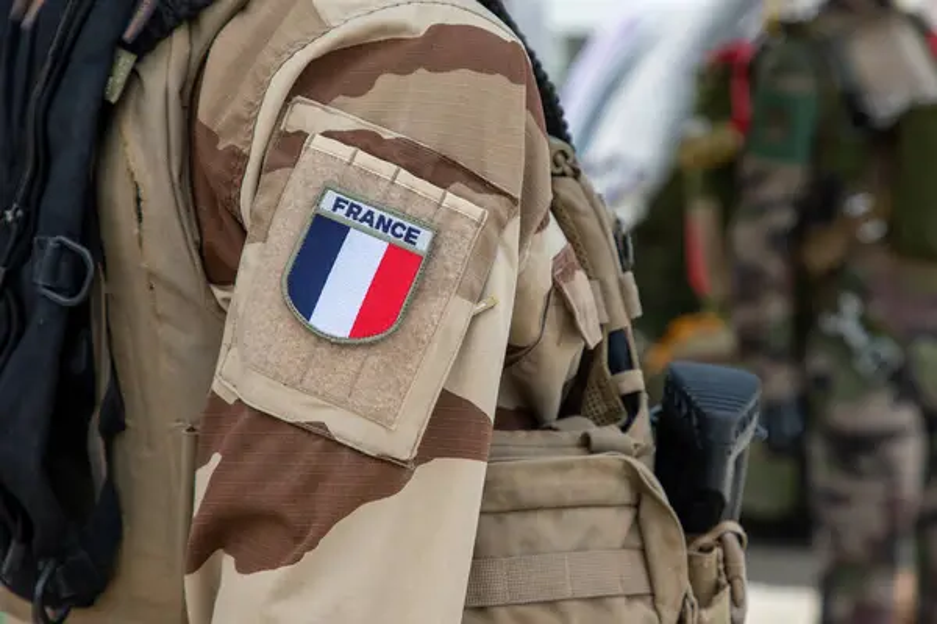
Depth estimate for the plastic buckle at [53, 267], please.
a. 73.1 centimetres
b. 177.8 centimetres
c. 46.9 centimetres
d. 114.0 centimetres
d. 114.0 centimetres
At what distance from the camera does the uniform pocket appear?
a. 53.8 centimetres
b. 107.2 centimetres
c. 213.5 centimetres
b. 107.2 centimetres
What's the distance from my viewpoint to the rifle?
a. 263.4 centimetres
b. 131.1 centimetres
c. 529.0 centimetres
b. 131.1 centimetres
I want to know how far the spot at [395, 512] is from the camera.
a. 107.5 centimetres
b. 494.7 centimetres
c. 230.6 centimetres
a. 107.5 centimetres
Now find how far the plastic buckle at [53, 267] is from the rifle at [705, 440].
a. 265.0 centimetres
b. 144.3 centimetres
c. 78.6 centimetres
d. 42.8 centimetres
d. 42.8 centimetres
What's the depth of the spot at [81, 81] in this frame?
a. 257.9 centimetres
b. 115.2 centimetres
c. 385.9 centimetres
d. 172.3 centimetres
b. 115.2 centimetres
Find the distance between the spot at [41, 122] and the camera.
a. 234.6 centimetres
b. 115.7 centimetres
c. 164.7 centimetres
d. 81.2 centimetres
b. 115.7 centimetres
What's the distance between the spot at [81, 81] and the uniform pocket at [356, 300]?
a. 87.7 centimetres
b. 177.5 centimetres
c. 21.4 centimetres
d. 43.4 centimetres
c. 21.4 centimetres
